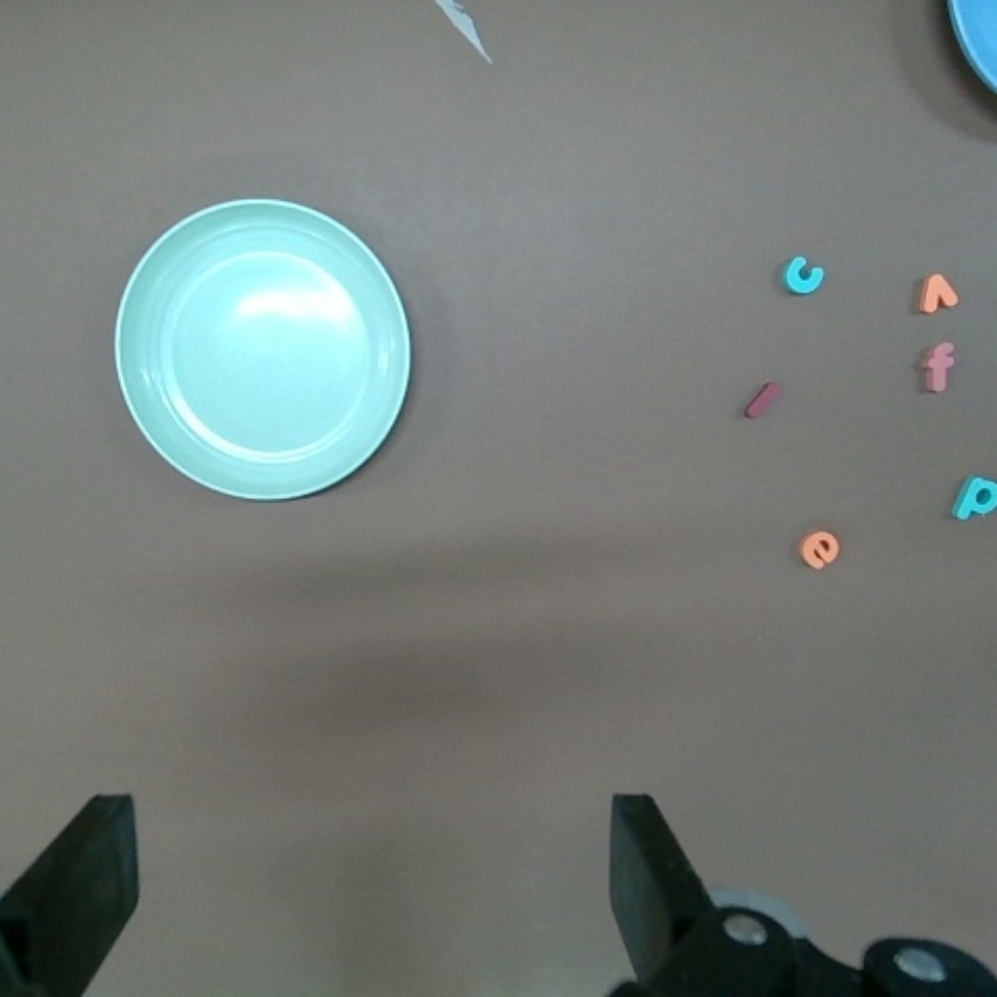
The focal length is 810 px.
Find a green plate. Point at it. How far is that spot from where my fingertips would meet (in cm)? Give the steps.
Where the fingertips would meet: at (375, 811), depth ≈ 16.4 cm
Green plate: at (260, 331), depth ≈ 55.3 cm
Ahead = object depth − fingertip depth = 55.3 − 16.4 = 38.9 cm
Right of the fingertips ≈ -10.3 cm
Down from the fingertips ≈ -18.3 cm
Distance = √(ahead² + right² + down²) = √(38.9² + (-10.3)² + (-18.3)²) = 44.2 cm
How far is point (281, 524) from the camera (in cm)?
57.9
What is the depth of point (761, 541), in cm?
57.9
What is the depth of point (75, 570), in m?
0.584
